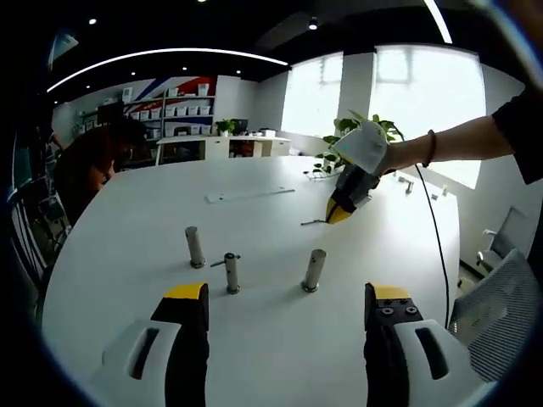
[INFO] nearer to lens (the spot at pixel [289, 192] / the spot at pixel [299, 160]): The spot at pixel [289, 192].
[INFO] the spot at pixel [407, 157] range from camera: 9 inches.
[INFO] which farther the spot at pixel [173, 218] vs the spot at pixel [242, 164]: The spot at pixel [242, 164].
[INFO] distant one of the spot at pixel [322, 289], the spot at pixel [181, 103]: The spot at pixel [181, 103].
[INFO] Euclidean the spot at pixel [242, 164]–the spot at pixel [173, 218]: 23 inches.
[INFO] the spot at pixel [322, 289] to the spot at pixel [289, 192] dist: 16 inches.
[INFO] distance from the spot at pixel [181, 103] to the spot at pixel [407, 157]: 221 inches.
